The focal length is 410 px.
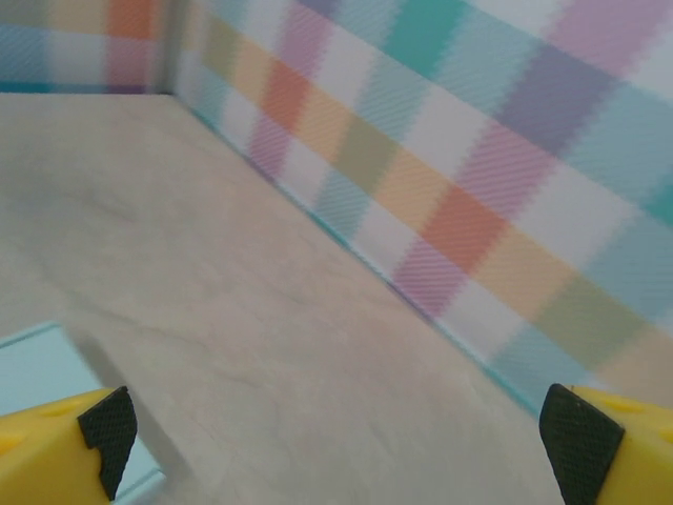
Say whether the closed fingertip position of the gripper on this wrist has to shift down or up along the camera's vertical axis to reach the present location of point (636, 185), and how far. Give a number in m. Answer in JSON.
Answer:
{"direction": "up", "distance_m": 0.102}

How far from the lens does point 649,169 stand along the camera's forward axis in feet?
1.28

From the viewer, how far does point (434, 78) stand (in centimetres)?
49.8

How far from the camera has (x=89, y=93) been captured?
29.28 inches

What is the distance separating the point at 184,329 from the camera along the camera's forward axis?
0.41 metres

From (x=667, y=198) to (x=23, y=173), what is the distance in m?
0.70

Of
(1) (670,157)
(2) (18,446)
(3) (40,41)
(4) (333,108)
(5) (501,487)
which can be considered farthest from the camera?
(3) (40,41)

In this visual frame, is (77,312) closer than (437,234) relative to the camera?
Yes

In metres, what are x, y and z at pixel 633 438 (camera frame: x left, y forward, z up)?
(-0.049, 0.066, -0.030)

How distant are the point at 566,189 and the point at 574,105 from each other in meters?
0.09

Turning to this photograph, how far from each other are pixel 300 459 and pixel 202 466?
83 mm

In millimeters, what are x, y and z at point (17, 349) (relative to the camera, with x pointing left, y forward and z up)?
(232, 302, -71)

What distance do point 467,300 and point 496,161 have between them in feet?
0.60

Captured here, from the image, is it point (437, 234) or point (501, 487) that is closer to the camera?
point (501, 487)

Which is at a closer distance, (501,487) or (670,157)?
(670,157)

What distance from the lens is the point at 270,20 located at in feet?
2.08

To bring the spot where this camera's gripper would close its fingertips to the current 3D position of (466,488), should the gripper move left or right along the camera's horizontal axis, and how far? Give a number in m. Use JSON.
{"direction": "right", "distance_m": 0.128}

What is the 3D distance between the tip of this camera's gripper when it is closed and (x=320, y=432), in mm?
320

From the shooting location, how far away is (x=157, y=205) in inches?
21.30

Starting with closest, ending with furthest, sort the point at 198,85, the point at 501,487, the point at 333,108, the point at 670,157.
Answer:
the point at 670,157
the point at 501,487
the point at 333,108
the point at 198,85

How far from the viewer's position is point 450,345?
54.2 cm

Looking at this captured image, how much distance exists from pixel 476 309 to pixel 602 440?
0.49 metres

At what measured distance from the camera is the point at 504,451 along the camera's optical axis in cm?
44.3

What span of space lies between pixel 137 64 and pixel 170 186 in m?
0.35

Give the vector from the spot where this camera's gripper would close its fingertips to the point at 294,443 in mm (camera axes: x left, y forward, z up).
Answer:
(34, 275, -134)

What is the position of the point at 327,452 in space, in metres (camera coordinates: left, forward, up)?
(0.004, 0.372, -0.180)

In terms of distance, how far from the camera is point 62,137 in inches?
22.73
